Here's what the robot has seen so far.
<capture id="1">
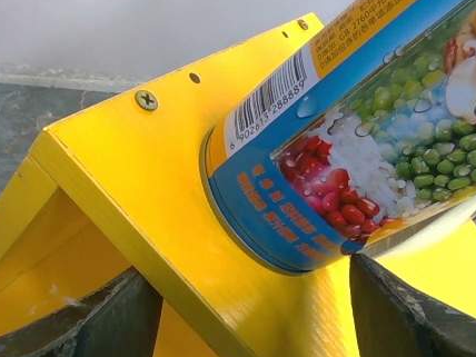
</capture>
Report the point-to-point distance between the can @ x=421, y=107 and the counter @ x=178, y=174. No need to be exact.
~7 centimetres.
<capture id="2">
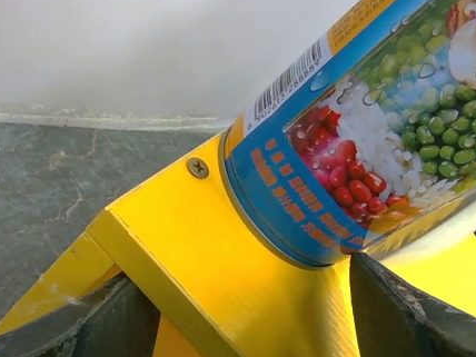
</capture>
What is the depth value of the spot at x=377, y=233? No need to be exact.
~12 centimetres.
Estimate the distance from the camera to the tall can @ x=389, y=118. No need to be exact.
~11 centimetres.
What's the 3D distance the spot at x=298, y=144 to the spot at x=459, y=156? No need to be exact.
~4 centimetres.
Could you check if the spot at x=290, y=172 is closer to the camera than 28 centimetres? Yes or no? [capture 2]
Yes.
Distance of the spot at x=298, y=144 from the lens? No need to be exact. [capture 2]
~12 centimetres.
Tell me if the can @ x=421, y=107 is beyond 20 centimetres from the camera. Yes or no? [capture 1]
No.
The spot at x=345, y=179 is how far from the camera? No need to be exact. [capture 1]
~11 centimetres.
